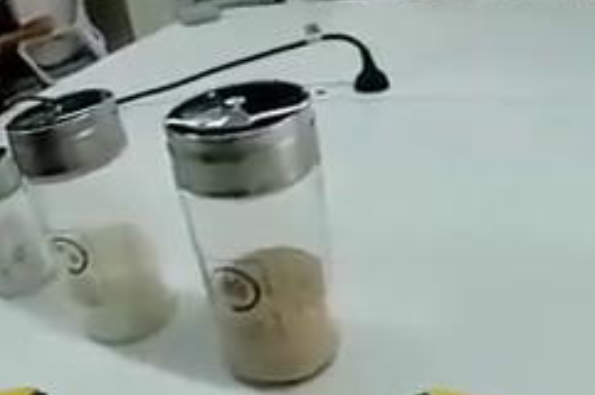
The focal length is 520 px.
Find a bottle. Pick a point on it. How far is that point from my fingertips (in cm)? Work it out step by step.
Where the fingertips would meet: at (272, 377), depth ≈ 12.8 cm
Bottle: at (243, 141), depth ≈ 16.2 cm
Ahead = object depth - fingertip depth = 16.2 - 12.8 = 3.4 cm
Right of the fingertips ≈ -0.7 cm
Down from the fingertips ≈ -6.3 cm
Total distance = √(ahead² + right² + down²) = √(3.4² + (-0.7)² + (-6.3)²) = 7.2 cm
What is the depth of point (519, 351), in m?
0.19
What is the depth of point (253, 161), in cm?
16.5
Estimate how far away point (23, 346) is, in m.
0.26
